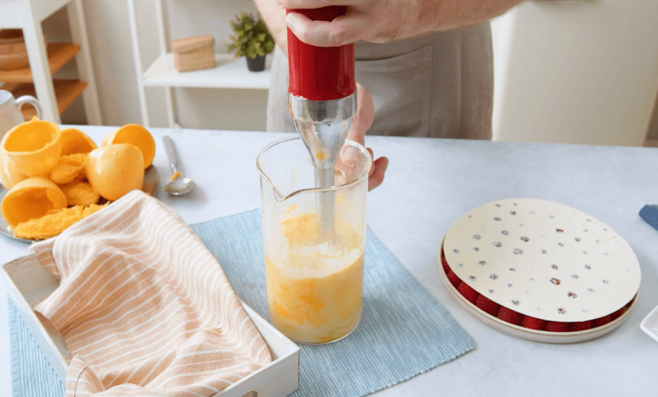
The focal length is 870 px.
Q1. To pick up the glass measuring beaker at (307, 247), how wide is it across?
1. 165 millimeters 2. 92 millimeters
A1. 2

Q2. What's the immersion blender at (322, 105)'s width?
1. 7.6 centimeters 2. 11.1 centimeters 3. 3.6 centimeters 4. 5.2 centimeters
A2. 4

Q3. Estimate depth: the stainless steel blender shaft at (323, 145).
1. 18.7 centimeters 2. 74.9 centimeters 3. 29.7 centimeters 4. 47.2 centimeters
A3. 2

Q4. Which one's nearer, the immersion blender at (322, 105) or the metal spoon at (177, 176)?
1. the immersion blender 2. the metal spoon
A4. 1

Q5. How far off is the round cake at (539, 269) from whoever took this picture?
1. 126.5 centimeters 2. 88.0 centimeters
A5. 2

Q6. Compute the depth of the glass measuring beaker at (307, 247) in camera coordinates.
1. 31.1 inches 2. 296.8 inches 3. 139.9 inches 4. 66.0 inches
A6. 1

